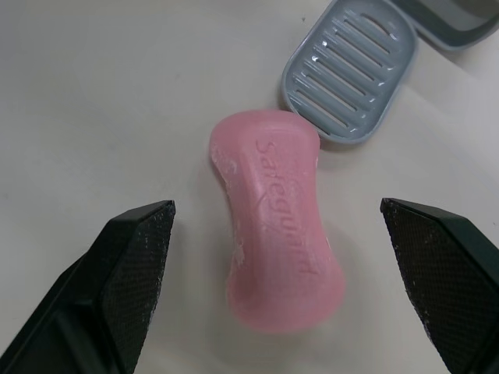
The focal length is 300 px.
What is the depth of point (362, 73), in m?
0.168
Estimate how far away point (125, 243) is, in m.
0.066
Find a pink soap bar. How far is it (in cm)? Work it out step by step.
Position in the image: (286, 280)
Opposite edges: (264, 111), (290, 331)
Size in pixels = √((290 - 264)² + (331 - 111)²) = 222 px
True size ≈ 8.6 cm
Depth = focal length × true size / size in pixels = 300 × 8.6 / 222 = 11.6 cm
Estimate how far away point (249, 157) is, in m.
0.117
